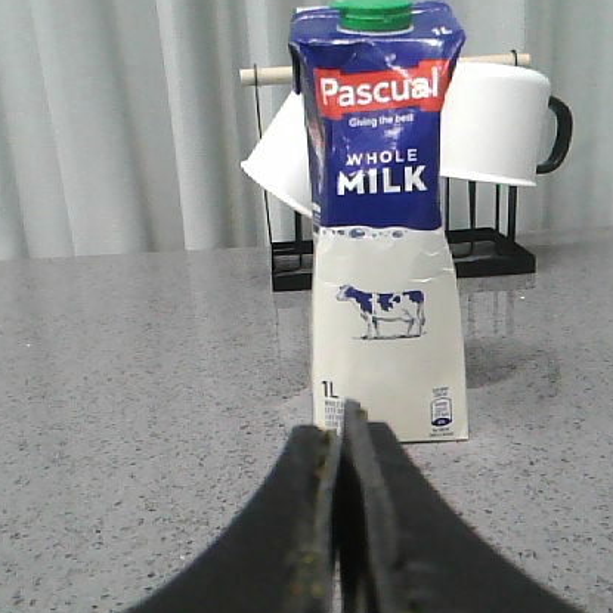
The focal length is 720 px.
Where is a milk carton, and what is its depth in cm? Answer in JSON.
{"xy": [374, 56], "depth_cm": 29.2}
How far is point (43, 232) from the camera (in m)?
0.775
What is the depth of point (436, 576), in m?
0.068
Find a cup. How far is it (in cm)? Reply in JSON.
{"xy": [495, 101], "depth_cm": 54.8}
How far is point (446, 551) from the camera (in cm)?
7.3
